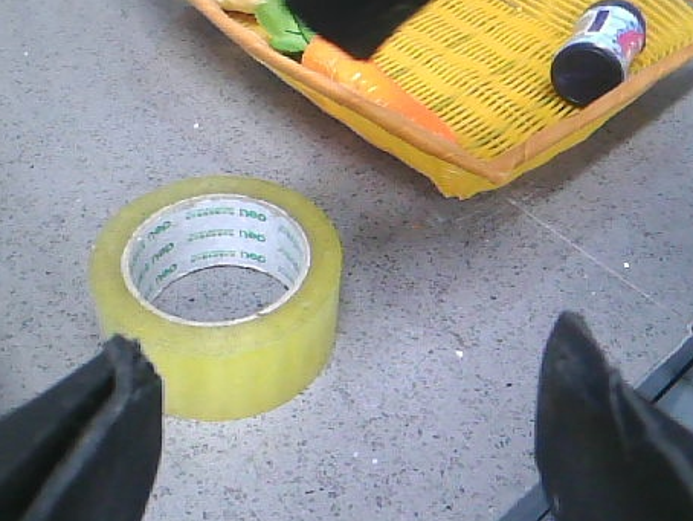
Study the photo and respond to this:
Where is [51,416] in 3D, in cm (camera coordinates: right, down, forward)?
(-3.3, 1.7, 8.5)

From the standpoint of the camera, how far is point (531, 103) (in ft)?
1.660

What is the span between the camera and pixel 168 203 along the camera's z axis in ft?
1.182

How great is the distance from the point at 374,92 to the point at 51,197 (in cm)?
19.7

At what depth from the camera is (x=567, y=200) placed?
17.61 inches

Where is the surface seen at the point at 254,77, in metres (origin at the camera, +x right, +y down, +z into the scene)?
(-0.064, -0.128, 0.520)

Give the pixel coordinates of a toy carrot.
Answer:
(365, 80)

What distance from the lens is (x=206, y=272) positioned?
1.299 feet

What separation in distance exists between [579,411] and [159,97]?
0.447 metres

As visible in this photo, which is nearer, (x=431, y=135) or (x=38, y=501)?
(x=38, y=501)

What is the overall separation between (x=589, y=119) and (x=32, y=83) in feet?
1.171

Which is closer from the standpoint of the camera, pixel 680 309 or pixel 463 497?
pixel 463 497

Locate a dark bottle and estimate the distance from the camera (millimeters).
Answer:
[599, 49], 470 millimeters

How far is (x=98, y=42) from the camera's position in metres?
0.540

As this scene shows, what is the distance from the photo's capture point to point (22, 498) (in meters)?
0.075

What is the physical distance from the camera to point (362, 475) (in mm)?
319

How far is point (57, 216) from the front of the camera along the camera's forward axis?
1.368 ft

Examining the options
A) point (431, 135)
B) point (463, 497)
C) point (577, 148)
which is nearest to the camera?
point (463, 497)

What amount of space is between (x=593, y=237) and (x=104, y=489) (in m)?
0.379

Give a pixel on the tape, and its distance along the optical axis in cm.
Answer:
(219, 292), 38.8 cm
